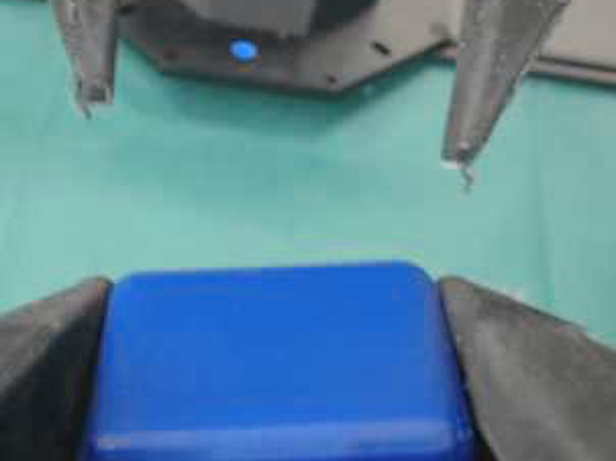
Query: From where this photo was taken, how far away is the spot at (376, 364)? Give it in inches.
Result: approx. 5.3 in
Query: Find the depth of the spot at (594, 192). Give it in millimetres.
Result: approx. 627 mm
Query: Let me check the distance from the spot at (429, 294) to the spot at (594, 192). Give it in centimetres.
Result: approx. 49.7 cm
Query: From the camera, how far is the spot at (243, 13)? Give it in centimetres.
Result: approx. 62.7 cm
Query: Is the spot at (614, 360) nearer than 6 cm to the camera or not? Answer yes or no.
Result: no
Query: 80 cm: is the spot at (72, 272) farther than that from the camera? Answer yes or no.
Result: no
